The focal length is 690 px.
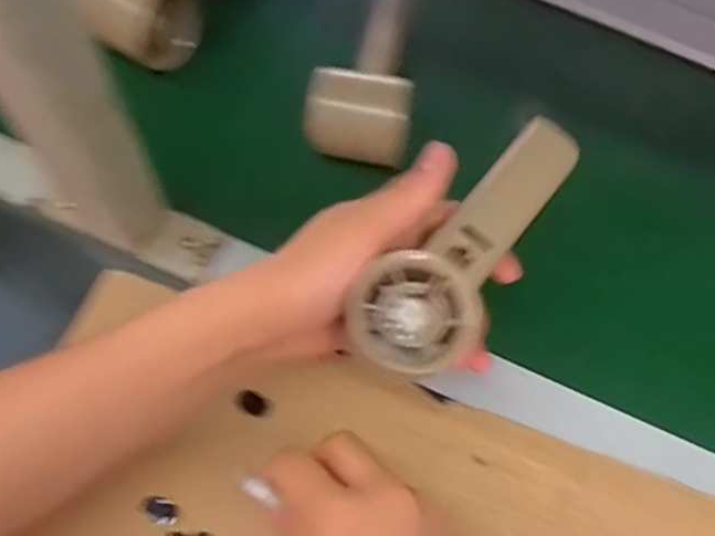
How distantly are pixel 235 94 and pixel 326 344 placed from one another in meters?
0.289

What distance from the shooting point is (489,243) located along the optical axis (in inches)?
13.57

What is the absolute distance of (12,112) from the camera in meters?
0.360

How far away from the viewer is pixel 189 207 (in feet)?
1.883

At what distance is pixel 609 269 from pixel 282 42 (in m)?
0.327

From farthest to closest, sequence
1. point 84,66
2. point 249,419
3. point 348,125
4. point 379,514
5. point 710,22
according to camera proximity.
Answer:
point 710,22 → point 348,125 → point 249,419 → point 84,66 → point 379,514

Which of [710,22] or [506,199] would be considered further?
[710,22]

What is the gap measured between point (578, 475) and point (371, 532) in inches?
5.71

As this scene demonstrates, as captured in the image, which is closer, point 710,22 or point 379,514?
point 379,514

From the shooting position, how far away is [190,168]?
1.847ft

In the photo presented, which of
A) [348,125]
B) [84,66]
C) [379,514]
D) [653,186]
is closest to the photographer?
[379,514]

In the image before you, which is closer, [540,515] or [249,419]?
[540,515]

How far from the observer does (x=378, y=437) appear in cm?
38.9

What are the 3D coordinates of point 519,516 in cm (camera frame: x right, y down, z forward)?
(9.3, 14.1, 36.8)

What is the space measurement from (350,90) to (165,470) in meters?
0.260

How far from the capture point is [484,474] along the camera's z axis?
38.1cm

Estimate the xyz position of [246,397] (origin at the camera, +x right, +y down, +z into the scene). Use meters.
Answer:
(-0.063, 0.077, 0.408)

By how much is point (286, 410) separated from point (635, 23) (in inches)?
21.79

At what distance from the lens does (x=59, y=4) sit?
317 mm

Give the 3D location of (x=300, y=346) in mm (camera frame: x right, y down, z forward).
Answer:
(-27, 41, 351)

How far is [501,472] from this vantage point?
381 millimetres

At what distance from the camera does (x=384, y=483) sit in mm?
308

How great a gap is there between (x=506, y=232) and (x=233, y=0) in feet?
1.060
